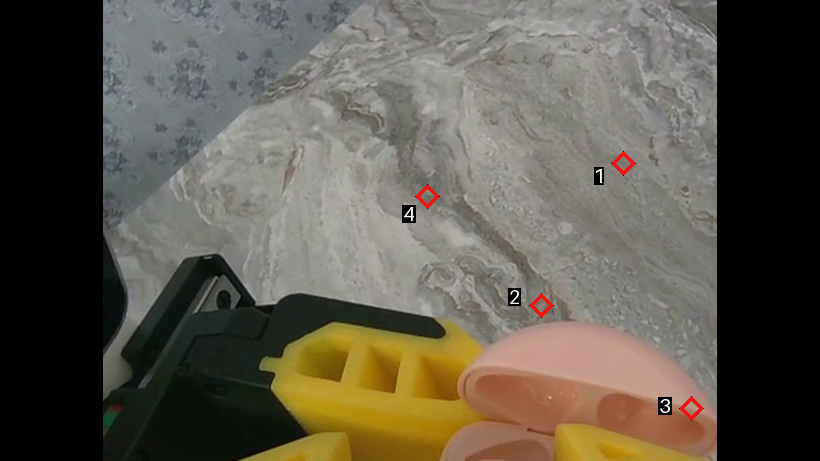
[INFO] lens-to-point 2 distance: 15 inches.
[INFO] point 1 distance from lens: 16 inches.
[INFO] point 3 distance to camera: 3 inches.
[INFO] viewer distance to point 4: 18 inches.
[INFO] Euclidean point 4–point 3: 15 inches.
